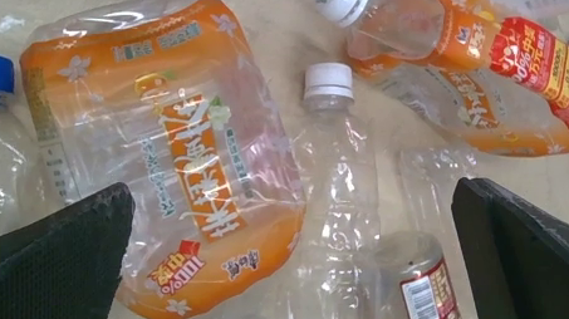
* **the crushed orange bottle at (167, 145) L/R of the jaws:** left
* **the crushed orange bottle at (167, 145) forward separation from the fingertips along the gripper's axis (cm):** 6.9
